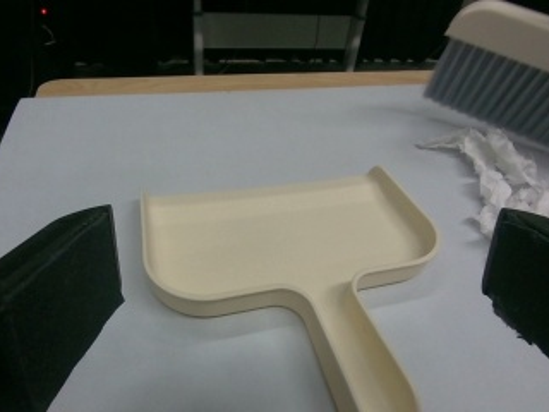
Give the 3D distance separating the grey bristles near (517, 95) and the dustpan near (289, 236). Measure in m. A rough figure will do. around 0.25 m
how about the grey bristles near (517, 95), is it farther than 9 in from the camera yes
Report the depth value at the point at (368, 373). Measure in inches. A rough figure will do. around 7 in
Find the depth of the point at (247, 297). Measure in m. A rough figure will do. around 0.18 m
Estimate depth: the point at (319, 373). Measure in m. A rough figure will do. around 0.17 m
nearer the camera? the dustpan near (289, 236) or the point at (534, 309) the point at (534, 309)
